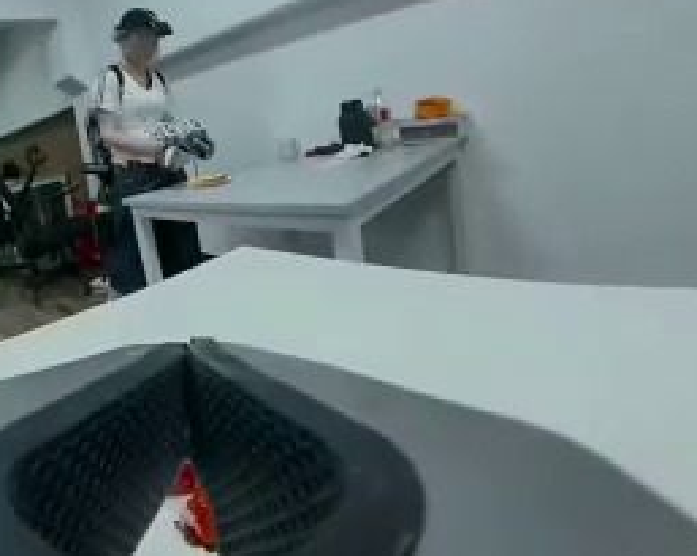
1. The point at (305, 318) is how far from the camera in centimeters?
~49 cm
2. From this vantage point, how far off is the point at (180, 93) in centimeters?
~235 cm
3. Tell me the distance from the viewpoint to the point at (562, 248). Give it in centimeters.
~174 cm
